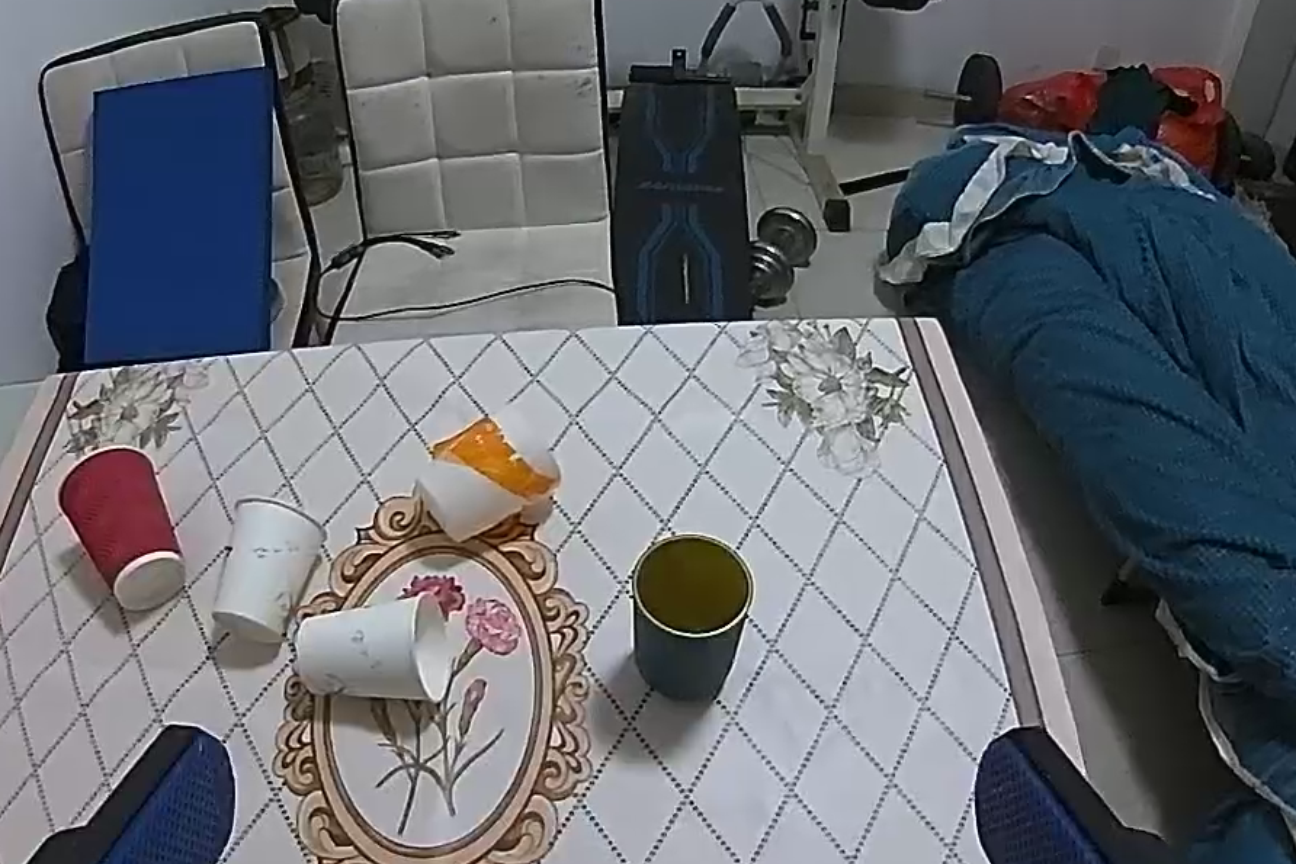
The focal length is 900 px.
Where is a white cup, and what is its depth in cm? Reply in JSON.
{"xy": [388, 646], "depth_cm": 54.8}
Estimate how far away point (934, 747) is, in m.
0.56
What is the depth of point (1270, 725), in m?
0.92
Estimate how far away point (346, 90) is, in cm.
122.7
